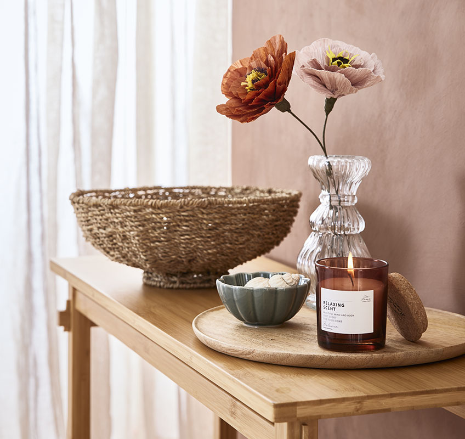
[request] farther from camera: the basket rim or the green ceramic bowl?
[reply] basket rim
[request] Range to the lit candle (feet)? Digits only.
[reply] 3.3
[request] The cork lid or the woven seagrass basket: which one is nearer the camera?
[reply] cork lid
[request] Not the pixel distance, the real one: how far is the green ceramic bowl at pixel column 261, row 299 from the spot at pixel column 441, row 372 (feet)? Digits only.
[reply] 0.7
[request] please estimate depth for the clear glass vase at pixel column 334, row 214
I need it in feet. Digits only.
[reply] 4.0
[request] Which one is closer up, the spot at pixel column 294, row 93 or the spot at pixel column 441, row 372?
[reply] spot at pixel column 441, row 372
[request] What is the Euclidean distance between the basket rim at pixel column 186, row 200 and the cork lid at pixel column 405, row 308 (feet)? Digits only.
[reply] 1.3
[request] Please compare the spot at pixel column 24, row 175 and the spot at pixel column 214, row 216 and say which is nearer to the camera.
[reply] spot at pixel column 214, row 216
